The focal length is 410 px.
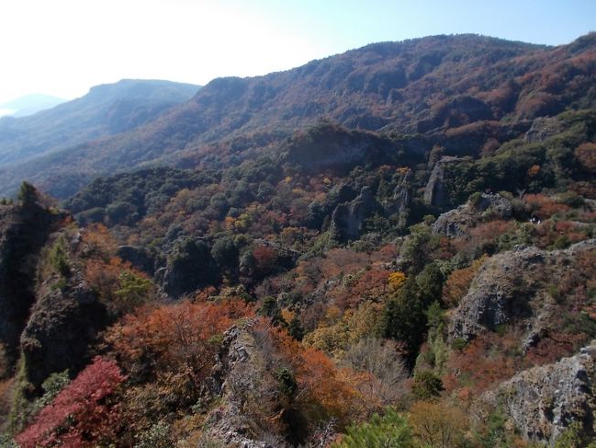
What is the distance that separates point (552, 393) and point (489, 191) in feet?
166

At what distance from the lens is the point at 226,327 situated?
20.8 metres

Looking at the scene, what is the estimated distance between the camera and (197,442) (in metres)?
12.2

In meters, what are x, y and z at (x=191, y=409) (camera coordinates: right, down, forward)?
(-4.13, 7.19, 15.91)

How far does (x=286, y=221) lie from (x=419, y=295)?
4722 cm

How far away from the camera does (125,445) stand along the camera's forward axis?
45.4ft

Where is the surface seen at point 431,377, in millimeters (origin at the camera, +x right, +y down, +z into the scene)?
(7024, 8093, 21662)

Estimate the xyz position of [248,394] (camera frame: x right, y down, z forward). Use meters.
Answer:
(-1.71, 5.86, 14.15)

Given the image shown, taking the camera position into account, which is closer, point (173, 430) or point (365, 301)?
point (173, 430)

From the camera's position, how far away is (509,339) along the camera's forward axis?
872 inches

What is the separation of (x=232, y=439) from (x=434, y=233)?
138 feet

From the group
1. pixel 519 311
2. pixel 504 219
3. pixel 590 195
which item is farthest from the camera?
pixel 590 195

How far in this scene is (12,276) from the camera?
109 feet

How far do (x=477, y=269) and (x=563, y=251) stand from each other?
279 inches

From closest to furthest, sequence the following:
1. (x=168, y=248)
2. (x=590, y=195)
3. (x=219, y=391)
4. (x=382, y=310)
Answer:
1. (x=219, y=391)
2. (x=382, y=310)
3. (x=590, y=195)
4. (x=168, y=248)

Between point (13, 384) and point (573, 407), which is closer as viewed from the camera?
point (573, 407)

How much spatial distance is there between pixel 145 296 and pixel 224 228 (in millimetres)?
48245

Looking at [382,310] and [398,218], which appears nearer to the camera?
[382,310]

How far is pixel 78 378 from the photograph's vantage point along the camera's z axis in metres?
16.9

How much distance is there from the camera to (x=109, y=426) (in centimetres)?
1398

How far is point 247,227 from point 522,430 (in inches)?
2403

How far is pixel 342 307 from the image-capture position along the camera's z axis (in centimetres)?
3791

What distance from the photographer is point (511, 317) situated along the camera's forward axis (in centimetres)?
2298
